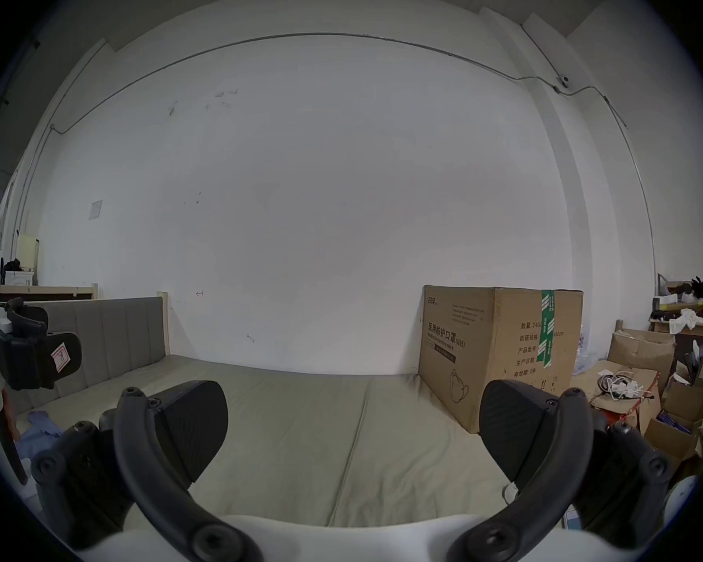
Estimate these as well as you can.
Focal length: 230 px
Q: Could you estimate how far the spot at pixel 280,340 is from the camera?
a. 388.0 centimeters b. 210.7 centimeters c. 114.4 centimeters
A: c. 114.4 centimeters
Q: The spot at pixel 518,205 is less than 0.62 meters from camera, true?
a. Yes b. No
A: b. No
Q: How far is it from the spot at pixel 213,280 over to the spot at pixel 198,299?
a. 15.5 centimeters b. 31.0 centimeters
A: a. 15.5 centimeters
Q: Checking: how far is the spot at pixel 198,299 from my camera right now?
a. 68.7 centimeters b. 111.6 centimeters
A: b. 111.6 centimeters
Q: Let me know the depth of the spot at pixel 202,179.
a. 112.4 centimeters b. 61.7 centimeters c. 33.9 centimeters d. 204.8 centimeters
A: a. 112.4 centimeters
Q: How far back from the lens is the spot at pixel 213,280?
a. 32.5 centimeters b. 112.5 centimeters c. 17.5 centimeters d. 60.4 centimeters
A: b. 112.5 centimeters
